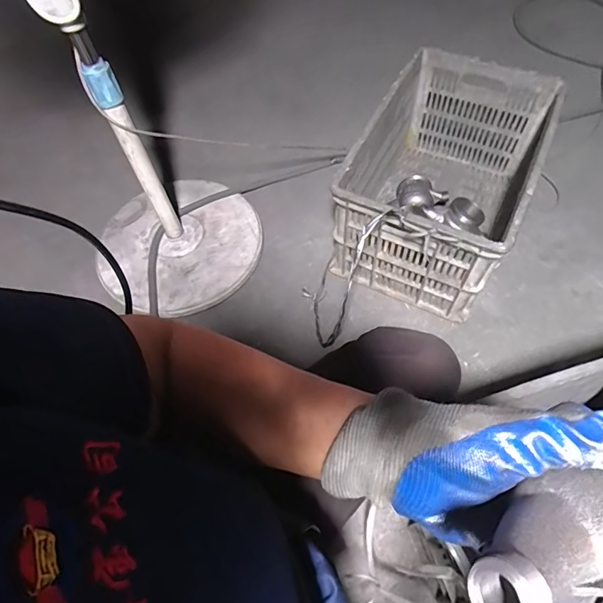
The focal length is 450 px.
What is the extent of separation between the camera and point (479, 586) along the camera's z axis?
161mm

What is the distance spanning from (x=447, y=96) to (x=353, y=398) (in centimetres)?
93.9

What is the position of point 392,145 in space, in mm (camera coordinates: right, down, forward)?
(206, -353, 1008)

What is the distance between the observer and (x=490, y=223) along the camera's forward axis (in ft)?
3.357

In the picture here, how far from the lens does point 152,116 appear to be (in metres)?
1.197

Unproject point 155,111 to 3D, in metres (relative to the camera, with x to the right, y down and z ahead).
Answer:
(-0.395, -0.512, 1.200)

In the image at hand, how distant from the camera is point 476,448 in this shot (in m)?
0.212

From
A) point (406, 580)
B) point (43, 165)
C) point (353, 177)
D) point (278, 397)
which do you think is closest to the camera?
point (278, 397)

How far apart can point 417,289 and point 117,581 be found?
0.813 metres

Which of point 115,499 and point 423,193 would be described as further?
point 423,193

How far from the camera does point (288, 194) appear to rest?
3.628ft

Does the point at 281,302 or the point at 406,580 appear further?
the point at 281,302

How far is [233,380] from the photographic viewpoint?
0.907 ft

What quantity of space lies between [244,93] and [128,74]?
0.362m

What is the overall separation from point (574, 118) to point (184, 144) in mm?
985

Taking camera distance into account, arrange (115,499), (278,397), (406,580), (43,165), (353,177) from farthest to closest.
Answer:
(43,165), (353,177), (406,580), (278,397), (115,499)

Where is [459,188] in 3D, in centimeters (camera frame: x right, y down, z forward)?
(39.2, -28.1, 110.5)

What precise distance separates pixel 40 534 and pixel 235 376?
5.90 inches

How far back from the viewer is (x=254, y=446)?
274 millimetres

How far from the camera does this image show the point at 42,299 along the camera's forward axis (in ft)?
0.806

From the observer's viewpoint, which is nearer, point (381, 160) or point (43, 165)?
point (381, 160)

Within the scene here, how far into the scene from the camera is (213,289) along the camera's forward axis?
0.950 metres

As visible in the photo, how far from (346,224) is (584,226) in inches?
22.76
